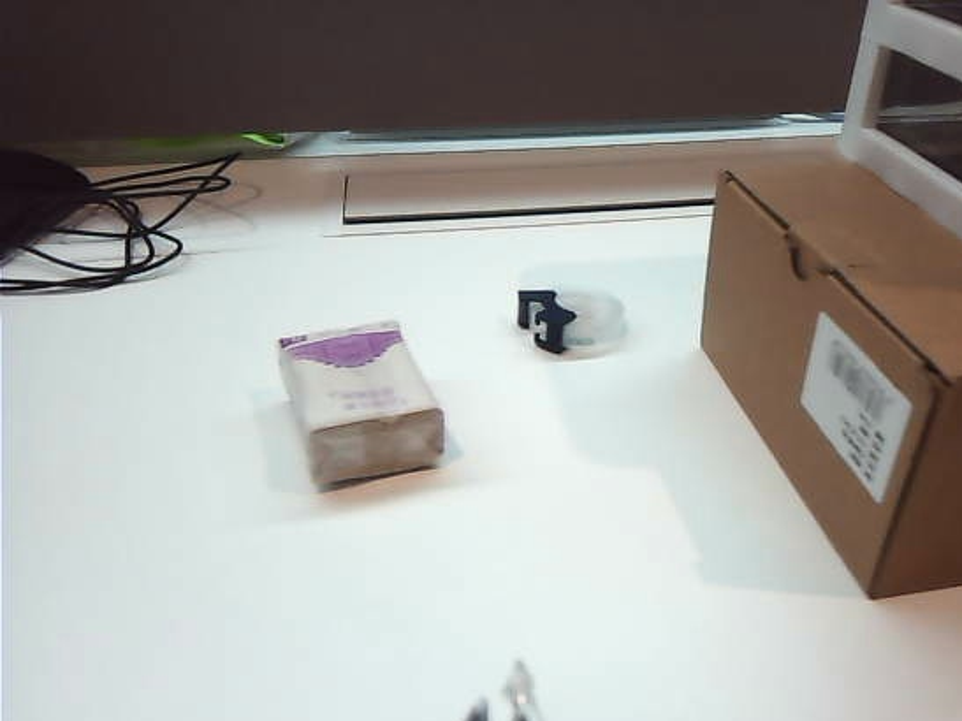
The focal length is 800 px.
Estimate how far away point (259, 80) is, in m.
0.583
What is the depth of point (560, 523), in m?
0.303
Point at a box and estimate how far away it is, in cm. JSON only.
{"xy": [940, 408], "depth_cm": 23.1}
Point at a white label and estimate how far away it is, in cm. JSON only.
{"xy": [857, 408], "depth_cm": 26.7}
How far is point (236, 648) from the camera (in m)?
0.255
